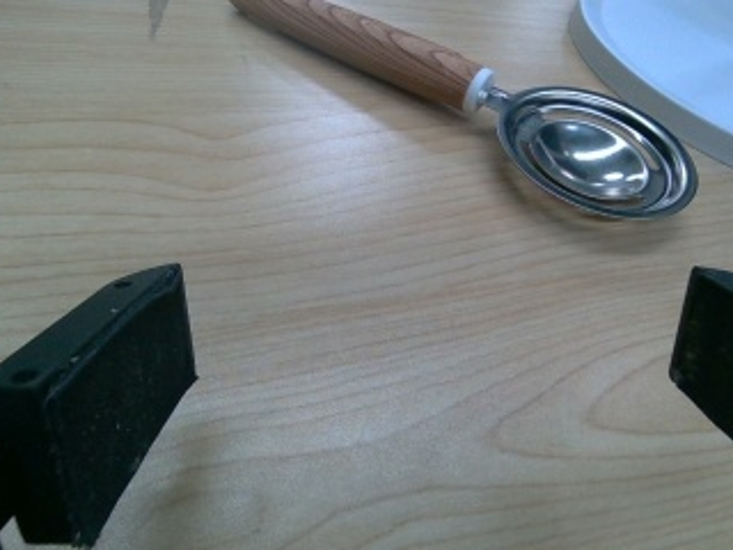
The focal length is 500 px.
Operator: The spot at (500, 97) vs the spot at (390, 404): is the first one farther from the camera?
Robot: Yes.
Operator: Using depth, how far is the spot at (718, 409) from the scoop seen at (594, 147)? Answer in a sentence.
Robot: I get 12.0 cm.
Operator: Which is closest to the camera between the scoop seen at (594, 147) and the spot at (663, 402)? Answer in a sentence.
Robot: The spot at (663, 402) is closer to the camera.
